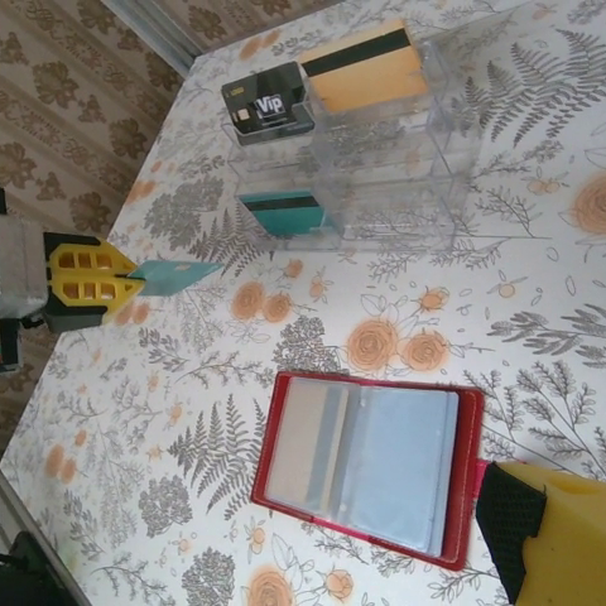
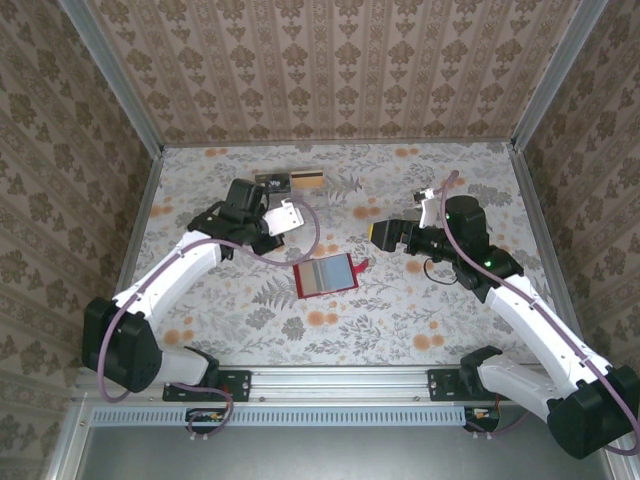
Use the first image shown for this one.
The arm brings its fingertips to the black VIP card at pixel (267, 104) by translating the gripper 3.1 centimetres to the right, 4.8 centimetres up and 38.2 centimetres forward.
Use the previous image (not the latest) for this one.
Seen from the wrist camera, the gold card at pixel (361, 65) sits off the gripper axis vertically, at 7.7 centimetres up.
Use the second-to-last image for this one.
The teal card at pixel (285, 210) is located 36.9 centimetres from the end effector's fingertips.
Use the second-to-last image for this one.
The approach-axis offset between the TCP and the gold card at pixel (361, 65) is 30.9 centimetres.
